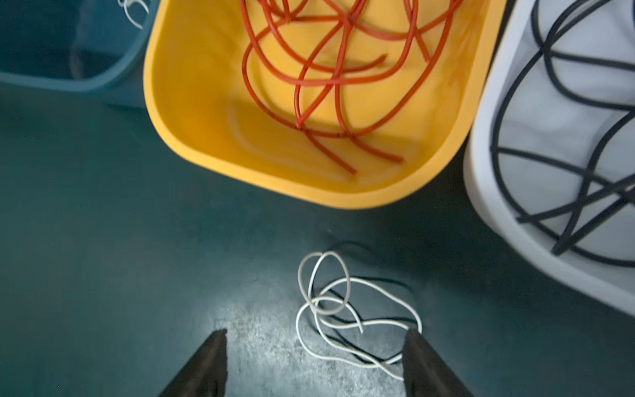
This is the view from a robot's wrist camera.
Estimate the camera's range to point (420, 341). -> 0.089 m
how far is it point (267, 364) to point (83, 393) -> 0.162 m
Point (267, 364) is how far from the camera? -> 0.189 m
Estimate depth: point (286, 98). -> 0.198 m
